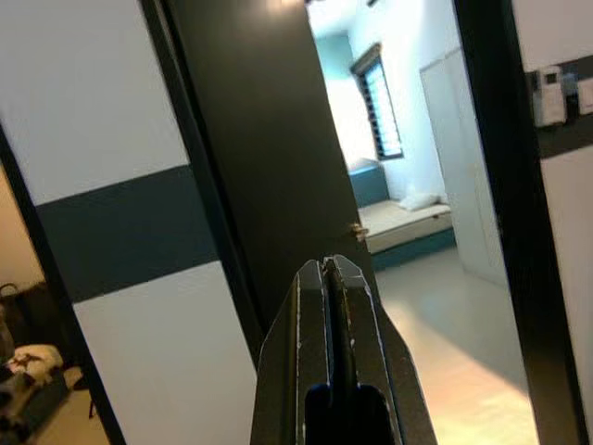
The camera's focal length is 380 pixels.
(1) how about the point at <347, 361>, is it farther than 10 centimeters from the camera
Solution: No.
(2) how about the point at <358, 371>, is it farther than 3 centimeters from the camera
Solution: Yes.
(3) how about the point at <42, 226>, is it farther than 200 centimeters from the camera
Solution: No.
(4) how about the point at <103, 361>, is it farther than 110 centimeters from the camera
Solution: No.
(5) how about the point at <374, 408>, is it farther than 3.4 centimeters from the camera
Solution: Yes.
